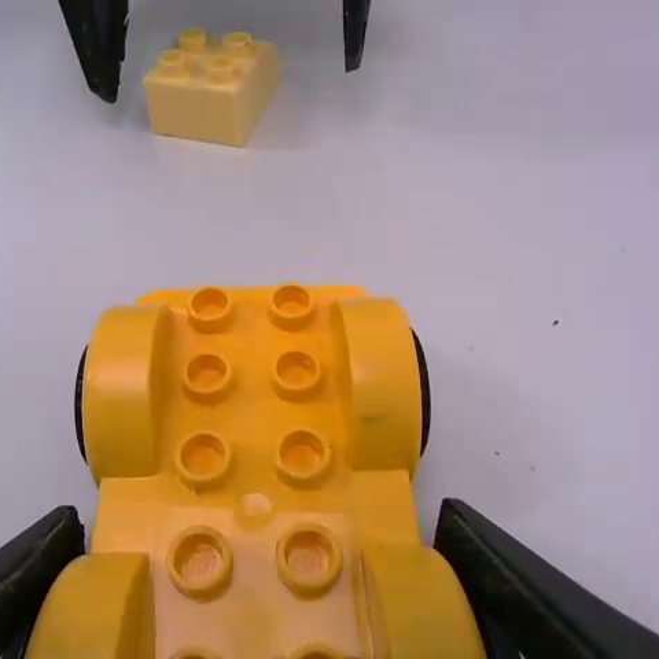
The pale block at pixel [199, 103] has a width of 1.8 in.
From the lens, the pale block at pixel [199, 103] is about 6.8 in away.
